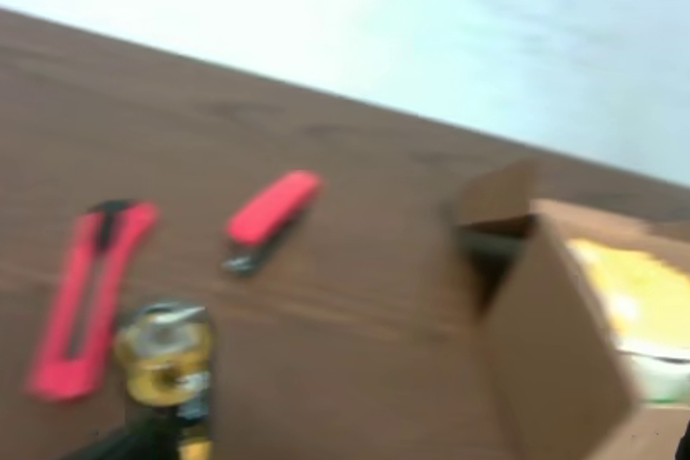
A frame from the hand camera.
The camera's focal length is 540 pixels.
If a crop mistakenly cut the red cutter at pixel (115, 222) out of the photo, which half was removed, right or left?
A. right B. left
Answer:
B. left
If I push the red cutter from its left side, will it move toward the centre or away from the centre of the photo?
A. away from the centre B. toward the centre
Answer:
B. toward the centre
